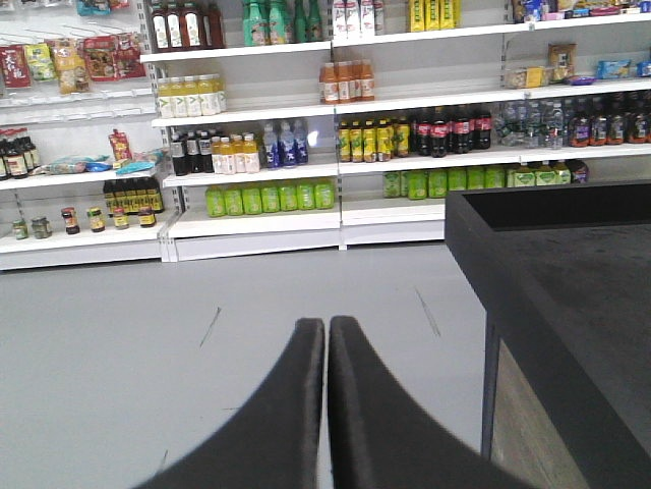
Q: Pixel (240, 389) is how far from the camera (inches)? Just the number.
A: 62.0
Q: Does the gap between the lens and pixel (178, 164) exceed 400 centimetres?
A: no
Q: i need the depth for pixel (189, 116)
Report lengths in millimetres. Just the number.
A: 2395
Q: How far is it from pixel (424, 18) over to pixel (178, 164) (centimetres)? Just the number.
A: 136.8
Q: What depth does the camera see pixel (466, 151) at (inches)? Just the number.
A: 99.6
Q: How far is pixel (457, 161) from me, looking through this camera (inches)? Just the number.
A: 96.4
